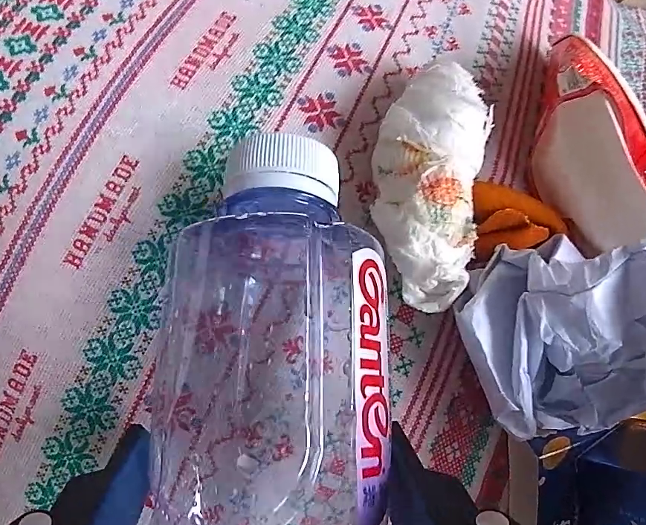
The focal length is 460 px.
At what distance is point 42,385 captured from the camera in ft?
0.39

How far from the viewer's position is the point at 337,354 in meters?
0.09

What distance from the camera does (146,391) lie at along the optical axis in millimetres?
128

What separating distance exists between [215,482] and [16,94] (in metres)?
0.15

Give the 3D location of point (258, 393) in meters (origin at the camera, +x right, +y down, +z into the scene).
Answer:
(-0.013, 0.026, 0.088)

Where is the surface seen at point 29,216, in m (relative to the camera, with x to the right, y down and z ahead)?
(-0.094, -0.018, 0.126)

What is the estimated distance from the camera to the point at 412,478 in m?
0.09

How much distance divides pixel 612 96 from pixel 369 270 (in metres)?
0.12

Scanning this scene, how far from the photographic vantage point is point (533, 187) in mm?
185

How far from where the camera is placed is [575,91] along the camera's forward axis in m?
0.14

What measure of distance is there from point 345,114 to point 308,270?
8.6 cm

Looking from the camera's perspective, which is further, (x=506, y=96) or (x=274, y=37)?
(x=506, y=96)

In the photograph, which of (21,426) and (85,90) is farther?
(85,90)

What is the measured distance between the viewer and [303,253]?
102mm

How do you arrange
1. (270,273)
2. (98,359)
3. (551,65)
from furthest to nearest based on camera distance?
(551,65)
(98,359)
(270,273)

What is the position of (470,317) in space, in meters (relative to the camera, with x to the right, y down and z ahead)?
(0.044, 0.015, 0.131)

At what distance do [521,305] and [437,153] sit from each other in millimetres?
51

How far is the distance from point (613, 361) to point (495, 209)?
2.61 inches

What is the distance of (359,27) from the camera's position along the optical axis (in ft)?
0.57

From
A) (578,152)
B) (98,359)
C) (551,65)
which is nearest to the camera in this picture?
(98,359)

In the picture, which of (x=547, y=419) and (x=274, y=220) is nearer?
(x=274, y=220)

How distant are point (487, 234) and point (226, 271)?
10.2 cm

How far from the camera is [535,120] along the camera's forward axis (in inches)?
7.69
